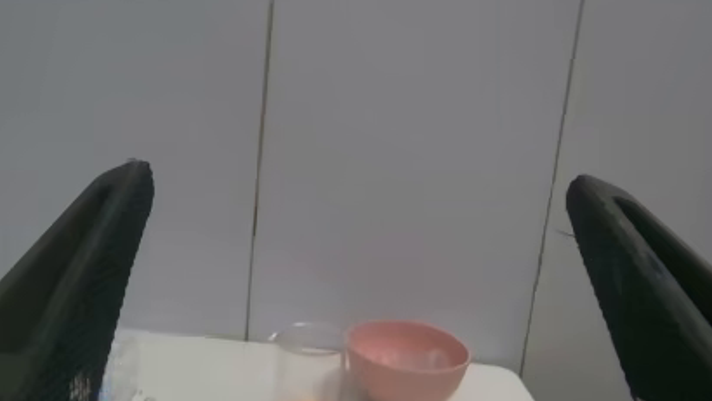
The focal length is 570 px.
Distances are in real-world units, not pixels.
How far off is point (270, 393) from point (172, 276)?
0.768 feet

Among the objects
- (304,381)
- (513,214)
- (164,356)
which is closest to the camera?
(304,381)

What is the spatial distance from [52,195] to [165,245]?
6.82 inches

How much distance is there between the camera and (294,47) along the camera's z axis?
29.15 inches

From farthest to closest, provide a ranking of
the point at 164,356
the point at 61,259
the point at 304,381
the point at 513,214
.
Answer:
the point at 513,214 → the point at 164,356 → the point at 304,381 → the point at 61,259

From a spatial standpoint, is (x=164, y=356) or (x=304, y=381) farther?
(x=164, y=356)

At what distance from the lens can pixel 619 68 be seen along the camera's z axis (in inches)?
30.02

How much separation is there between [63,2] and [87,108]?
0.140 meters

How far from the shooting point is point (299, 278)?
79.7 cm

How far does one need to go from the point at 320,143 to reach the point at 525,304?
1.210 ft

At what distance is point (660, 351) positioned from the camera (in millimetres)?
92

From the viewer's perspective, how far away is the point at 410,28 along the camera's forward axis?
2.438 feet

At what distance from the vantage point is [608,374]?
33.12 inches

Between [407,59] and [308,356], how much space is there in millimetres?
403

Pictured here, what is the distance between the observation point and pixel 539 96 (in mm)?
766

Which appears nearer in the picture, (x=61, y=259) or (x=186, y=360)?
(x=61, y=259)

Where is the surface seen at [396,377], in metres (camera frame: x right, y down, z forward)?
(0.043, 0.192, 0.613)

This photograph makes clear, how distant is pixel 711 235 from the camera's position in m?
0.807

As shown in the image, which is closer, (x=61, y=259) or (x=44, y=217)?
(x=61, y=259)

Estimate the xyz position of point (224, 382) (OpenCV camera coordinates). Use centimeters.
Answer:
(-16.2, 22.4, 67.7)

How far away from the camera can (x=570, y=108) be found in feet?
2.526

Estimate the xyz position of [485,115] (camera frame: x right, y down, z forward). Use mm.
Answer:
(170, -113, 768)

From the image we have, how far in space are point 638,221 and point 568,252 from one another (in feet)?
2.433
